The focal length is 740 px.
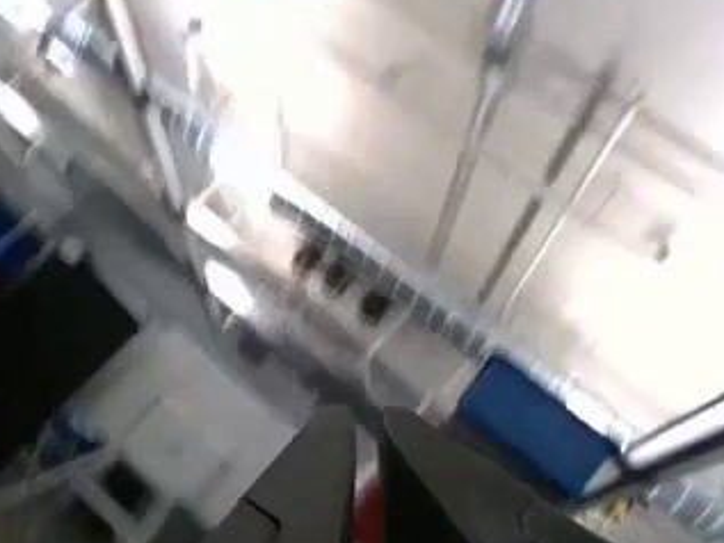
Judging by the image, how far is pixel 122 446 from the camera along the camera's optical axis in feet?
18.14

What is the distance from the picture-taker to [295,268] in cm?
568.8

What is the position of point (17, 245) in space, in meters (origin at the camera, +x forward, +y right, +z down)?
(5.601, -2.712, -0.208)

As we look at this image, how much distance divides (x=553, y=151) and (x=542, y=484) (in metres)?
1.58

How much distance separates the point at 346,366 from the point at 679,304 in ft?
9.28

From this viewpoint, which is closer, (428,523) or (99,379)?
(428,523)

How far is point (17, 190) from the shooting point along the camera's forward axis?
19.149 feet

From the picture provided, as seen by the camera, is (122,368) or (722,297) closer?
(722,297)

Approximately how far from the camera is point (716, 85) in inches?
98.31

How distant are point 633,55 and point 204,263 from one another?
4.02 meters

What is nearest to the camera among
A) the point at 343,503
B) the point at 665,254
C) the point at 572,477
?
the point at 343,503

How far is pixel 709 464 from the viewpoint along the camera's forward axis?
2.92 metres

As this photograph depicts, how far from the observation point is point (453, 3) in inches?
113.72

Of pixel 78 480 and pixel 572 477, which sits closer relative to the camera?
pixel 572 477

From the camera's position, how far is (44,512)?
524.5cm

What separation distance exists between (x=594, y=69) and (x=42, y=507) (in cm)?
477.3

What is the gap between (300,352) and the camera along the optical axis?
5943 millimetres

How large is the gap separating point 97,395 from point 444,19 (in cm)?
406.8

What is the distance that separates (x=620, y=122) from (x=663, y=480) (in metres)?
1.53

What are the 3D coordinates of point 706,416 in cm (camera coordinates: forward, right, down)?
(275.0, 123.6, 52.8)

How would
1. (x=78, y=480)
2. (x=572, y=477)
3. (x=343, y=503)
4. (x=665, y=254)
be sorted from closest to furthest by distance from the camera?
(x=343, y=503)
(x=572, y=477)
(x=665, y=254)
(x=78, y=480)

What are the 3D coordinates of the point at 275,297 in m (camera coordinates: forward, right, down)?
(5.855, -0.703, 0.213)

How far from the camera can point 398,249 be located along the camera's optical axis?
4.98 metres
